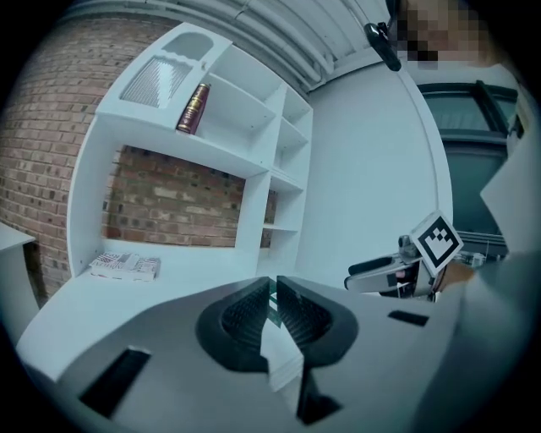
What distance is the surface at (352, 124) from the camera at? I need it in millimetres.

844

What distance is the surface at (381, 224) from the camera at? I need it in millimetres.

664

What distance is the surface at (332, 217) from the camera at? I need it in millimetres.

922

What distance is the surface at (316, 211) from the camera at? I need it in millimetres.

1029

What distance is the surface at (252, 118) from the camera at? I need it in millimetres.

613

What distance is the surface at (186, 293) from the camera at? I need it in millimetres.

332

